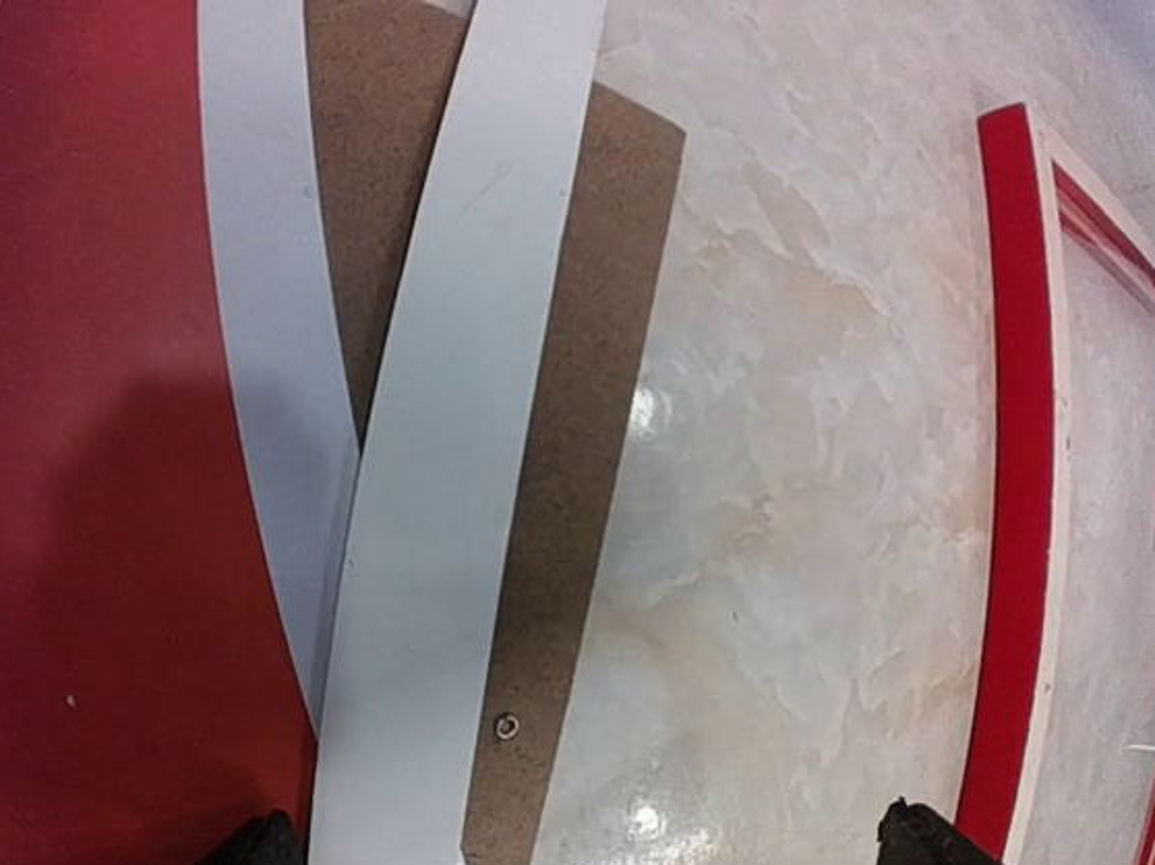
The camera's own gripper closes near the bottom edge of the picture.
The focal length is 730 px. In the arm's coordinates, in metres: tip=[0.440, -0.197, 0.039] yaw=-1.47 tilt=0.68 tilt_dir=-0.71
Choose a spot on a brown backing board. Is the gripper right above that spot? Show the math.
Brown backing board: pixel (379, 52)
Spot straight below the gripper: (498, 791)
Gap right in the image ≈ -0.021 m
Gap up in the image ≈ 0.128 m
Image right, in the arm's axes = (cos(yaw), sin(yaw)) = (cos(-1.47), sin(-1.47)) = (0.101, -0.995)
Image up, in the arm's axes = (-sin(yaw), cos(yaw)) = (0.995, 0.101)
Move = gap right * image right + gap up * image up = -0.021 * (0.101, -0.995) + 0.128 * (0.995, 0.101) = (0.125, 0.034) m
New position = tip + move = (0.440, -0.197) + (0.125, 0.034) = (0.565, -0.163) m
Distance to move = sqrt(0.125^2 + 0.034^2) = 0.130 m
Lined up (within 0.02 m)? 0.130 >= 0.02, so no
